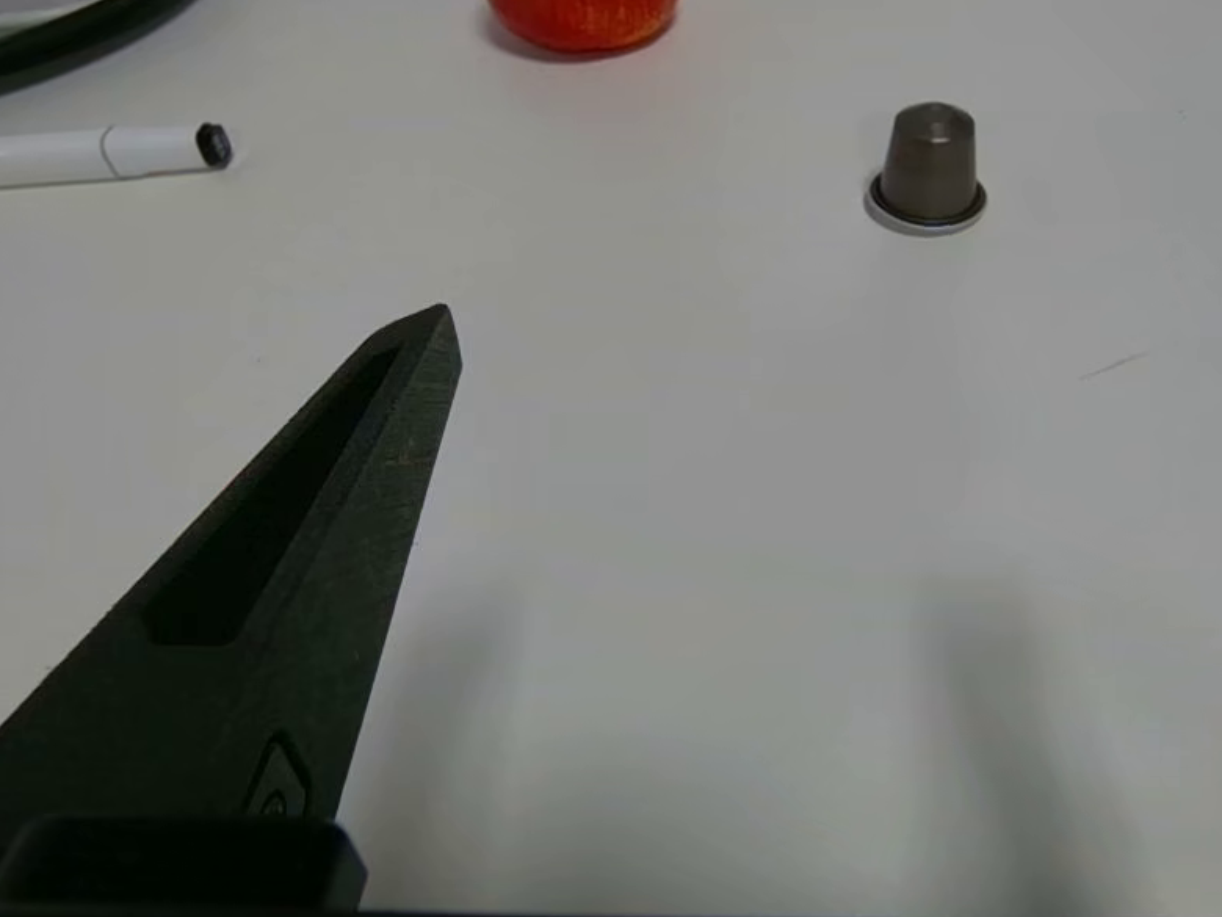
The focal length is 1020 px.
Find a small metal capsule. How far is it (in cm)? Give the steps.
Position in the image: (929, 170)
Endpoints: (913, 231), (960, 108)
Size in pixels = √((960 − 913)² + (231 − 108)²) = 132 px
Real size ≈ 3.6 cm
Distance = focal length × real size / size in pixels = 1020 × 3.6 / 132 = 27.8 cm
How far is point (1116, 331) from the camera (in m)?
0.26
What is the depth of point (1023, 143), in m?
0.33
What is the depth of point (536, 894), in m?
0.16
